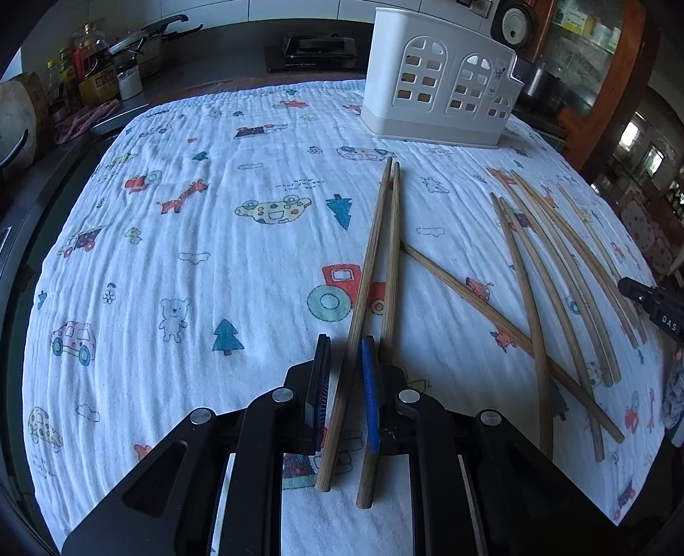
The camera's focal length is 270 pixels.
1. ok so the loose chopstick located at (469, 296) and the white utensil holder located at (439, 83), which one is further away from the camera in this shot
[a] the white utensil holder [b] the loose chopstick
[a]
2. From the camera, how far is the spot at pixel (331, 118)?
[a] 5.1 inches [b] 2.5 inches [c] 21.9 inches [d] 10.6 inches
[d]
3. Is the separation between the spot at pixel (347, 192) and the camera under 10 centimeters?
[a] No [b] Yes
[a]
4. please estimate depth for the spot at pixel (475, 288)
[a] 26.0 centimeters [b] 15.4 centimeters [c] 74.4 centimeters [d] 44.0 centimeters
[b]
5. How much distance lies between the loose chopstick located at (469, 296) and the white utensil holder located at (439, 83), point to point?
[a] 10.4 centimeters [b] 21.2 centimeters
[b]
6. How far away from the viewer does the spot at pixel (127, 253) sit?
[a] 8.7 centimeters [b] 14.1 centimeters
[b]
